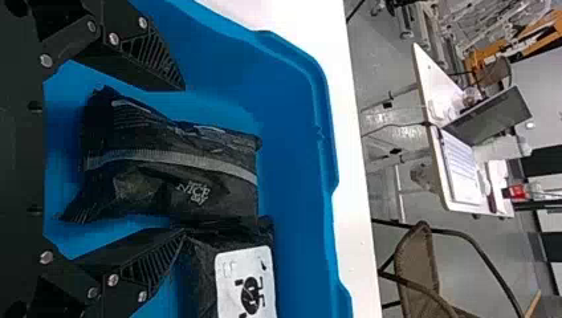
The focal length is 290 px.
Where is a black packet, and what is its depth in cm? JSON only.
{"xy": [168, 168], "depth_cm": 17.5}
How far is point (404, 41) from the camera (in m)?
3.182
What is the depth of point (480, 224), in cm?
396.2
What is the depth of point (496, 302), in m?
3.773
